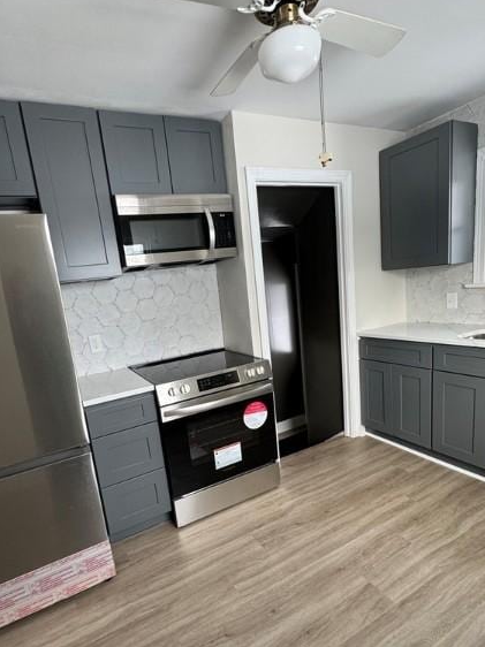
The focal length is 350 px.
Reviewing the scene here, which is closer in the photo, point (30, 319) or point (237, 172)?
point (30, 319)

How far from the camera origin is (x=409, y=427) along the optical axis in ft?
8.54

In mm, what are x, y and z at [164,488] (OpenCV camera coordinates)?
(-467, 984, 1954)

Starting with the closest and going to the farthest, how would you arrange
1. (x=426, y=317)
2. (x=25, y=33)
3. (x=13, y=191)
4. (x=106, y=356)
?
(x=25, y=33) → (x=13, y=191) → (x=106, y=356) → (x=426, y=317)

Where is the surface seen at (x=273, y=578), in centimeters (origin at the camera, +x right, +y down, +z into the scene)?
(15, 124, 160)

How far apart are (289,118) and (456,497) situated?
8.65 feet

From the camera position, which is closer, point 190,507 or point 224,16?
point 224,16

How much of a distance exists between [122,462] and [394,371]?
2001 millimetres

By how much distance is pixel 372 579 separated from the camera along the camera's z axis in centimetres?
156

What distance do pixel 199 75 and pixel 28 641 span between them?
2751mm

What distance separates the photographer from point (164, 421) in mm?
1878

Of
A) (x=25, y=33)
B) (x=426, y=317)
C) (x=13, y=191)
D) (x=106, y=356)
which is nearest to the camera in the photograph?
(x=25, y=33)

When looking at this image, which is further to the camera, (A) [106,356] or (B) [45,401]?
(A) [106,356]

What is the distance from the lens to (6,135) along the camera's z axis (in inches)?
69.5

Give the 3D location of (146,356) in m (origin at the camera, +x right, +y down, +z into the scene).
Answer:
(-0.69, 0.25, 2.45)

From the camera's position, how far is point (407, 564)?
1.63 m

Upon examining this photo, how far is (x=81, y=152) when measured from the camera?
1.95 meters

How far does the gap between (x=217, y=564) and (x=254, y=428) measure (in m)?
0.78

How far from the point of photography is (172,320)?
8.31ft

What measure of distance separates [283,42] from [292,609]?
6.91 feet

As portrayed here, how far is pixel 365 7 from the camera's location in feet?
5.14

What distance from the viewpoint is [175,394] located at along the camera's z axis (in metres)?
1.91

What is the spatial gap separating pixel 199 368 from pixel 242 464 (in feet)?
2.19
